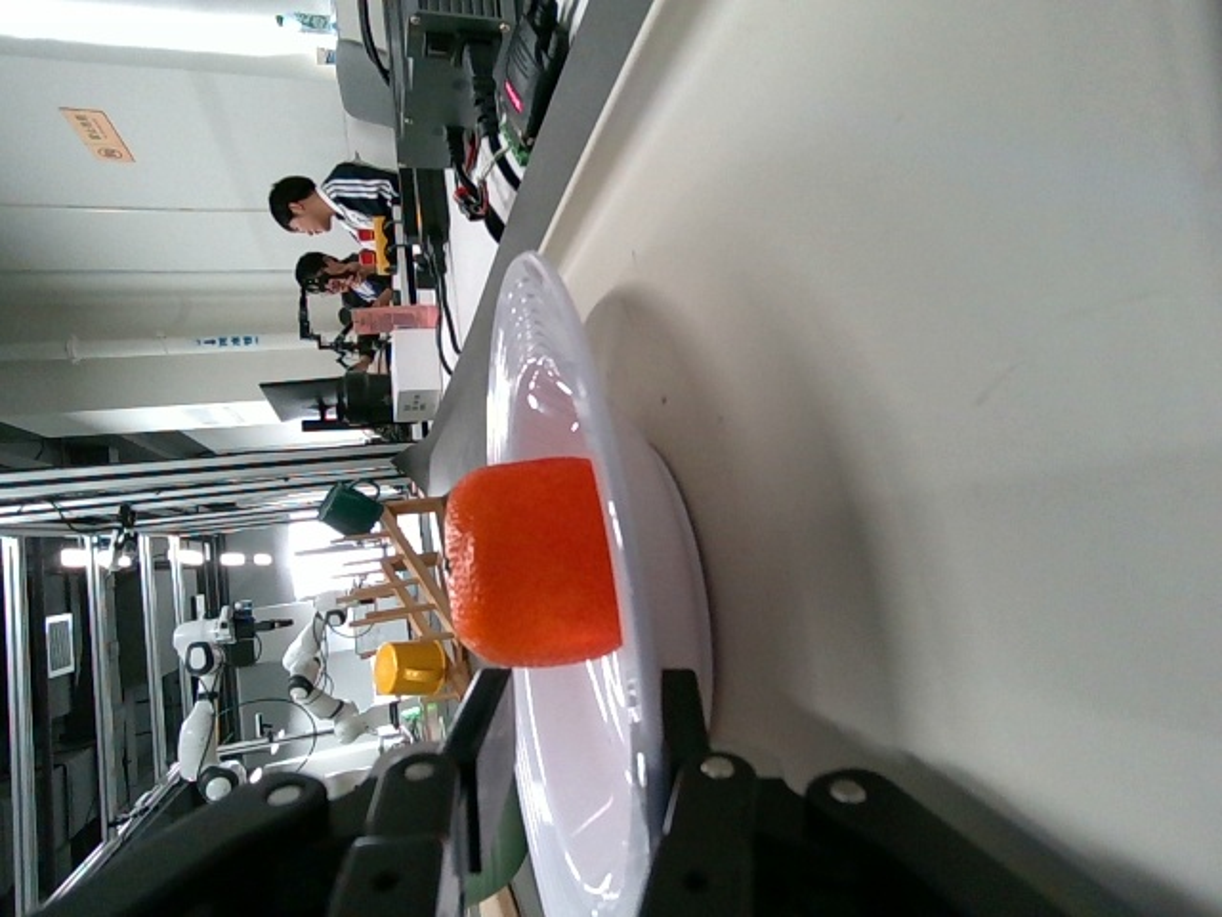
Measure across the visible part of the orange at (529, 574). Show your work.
Real size ≈ 6.0 cm
Opposite edges: (513, 462), (542, 664)
Size in the image = √((542 − 513)² + (664 − 462)²) = 204 px
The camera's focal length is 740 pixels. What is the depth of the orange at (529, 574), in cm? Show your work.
Distance from the camera = focal length × real size ÷ size in the image = 740 × 6.0 ÷ 204 = 21.8 cm
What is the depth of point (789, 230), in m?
0.146
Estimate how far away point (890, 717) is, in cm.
12.8
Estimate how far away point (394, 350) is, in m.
1.083
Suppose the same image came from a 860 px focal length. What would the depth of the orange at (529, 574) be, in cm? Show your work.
Distance from the camera = focal length × real size ÷ size in the image = 860 × 6.0 ÷ 204 = 25.3 cm
